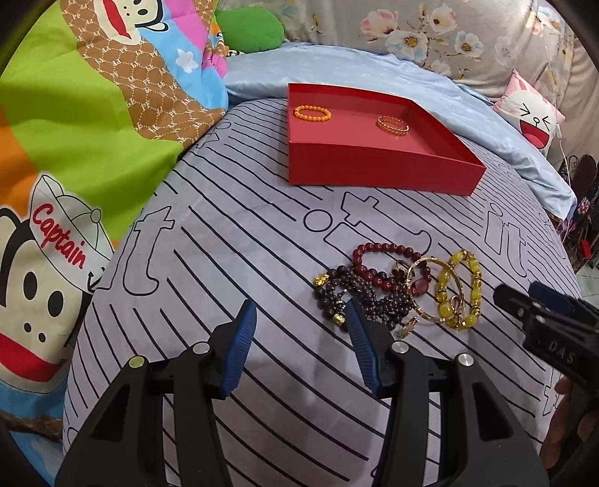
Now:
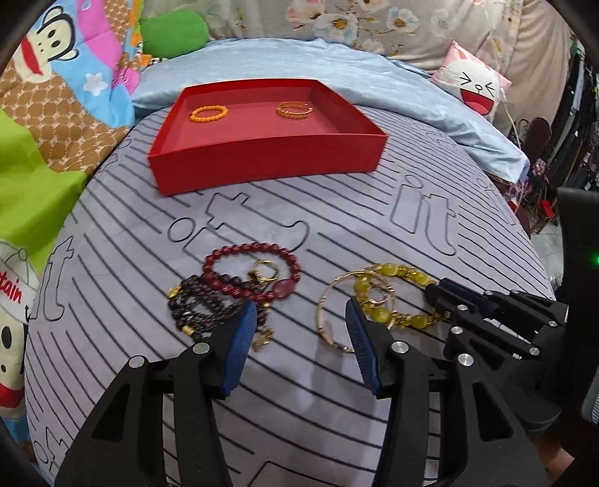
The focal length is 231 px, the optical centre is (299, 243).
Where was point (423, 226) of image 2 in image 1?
[505, 250]
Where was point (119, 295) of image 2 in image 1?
[247, 276]
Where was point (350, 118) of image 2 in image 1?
[448, 143]
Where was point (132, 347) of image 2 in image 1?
[263, 333]
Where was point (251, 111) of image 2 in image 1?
[354, 119]
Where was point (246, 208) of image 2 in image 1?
[378, 211]
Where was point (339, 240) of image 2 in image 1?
[453, 252]
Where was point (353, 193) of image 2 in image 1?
[457, 213]
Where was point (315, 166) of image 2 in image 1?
[426, 183]
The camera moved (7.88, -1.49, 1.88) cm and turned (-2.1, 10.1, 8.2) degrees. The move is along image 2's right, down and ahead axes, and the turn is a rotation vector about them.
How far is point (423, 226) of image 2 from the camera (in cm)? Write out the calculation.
Match in image 1: (505, 250)
Lens distortion: too large to triangulate
Depth by eye ≈ 21.2 cm
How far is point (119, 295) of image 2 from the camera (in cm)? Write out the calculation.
Match in image 1: (247, 276)
Lens distortion: too large to triangulate
Depth by eye ≈ 13.7 cm
